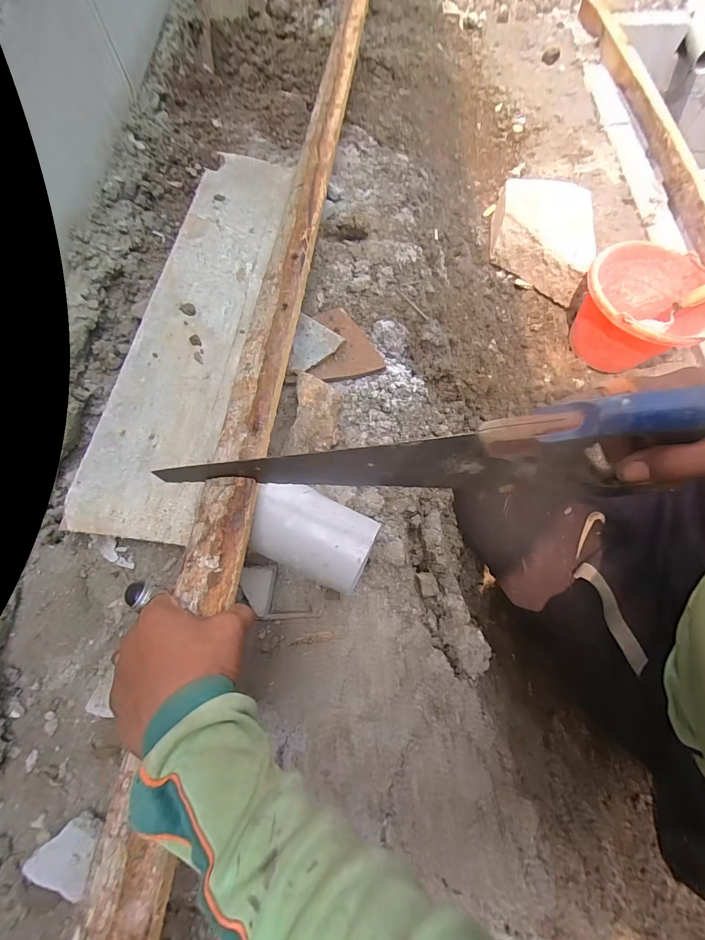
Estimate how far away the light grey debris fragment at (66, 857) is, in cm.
37.3
